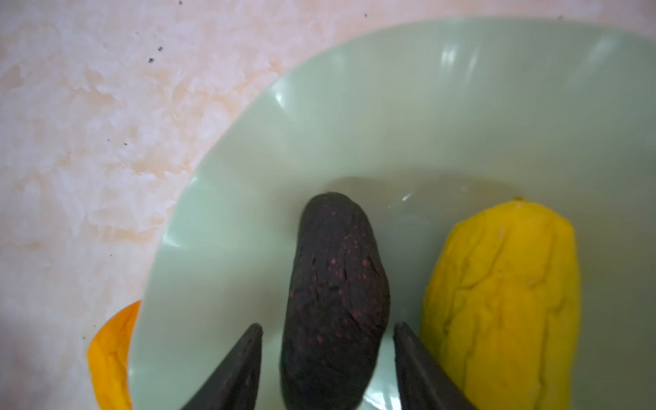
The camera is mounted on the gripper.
**Would shifting the yellow-green oblong fruit at (504, 301) a little to the right in the picture bring it closer to the dark avocado there?**
No

**If the photo is rotated 180 degrees, on which side of the dark avocado does the yellow-green oblong fruit at (504, 301) appear, left or right?**
Left

